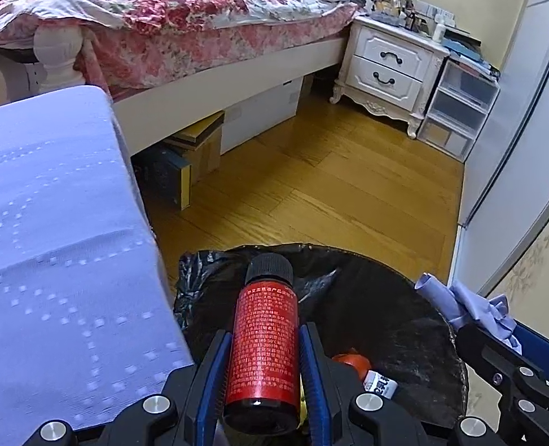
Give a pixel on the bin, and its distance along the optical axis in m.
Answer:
(407, 326), 0.346 m

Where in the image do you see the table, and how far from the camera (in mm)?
[7, 269], 140 mm

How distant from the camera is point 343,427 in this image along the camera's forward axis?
0.231ft

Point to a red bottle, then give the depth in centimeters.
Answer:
(262, 345), 10.5 centimeters

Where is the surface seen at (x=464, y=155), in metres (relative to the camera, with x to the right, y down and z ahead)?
(1.088, -0.407, 1.752)

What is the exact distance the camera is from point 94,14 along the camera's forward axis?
1.553ft

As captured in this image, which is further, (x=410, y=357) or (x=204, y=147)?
(x=204, y=147)

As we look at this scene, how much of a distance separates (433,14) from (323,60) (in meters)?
0.882

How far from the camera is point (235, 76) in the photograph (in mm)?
1064

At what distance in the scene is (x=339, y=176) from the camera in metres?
1.387

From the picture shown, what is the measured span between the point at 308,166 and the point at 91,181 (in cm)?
124.5

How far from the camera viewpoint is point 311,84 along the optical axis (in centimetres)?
183.4

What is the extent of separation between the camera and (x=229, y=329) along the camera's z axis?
32.3cm

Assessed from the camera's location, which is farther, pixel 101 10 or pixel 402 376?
pixel 101 10

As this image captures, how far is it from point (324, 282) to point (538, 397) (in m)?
0.289

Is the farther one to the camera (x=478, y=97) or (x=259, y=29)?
(x=478, y=97)

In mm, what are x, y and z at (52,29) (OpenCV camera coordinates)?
(-367, -340, 428)

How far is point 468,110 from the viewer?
1.639 m

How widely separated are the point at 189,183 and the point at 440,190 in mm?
1126

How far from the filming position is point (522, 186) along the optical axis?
797mm
